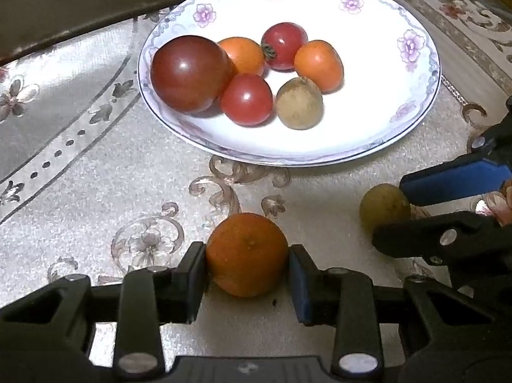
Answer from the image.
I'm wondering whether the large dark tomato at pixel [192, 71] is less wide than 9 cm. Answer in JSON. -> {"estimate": true}
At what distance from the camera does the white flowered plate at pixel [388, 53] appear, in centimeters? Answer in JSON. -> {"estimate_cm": 22.8}
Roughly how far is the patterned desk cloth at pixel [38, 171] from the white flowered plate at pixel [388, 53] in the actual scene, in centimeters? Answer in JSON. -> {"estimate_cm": 23.7}
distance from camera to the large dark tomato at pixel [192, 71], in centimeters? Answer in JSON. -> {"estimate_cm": 18.2}
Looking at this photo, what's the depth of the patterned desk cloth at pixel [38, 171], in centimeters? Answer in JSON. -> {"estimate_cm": 20.8}
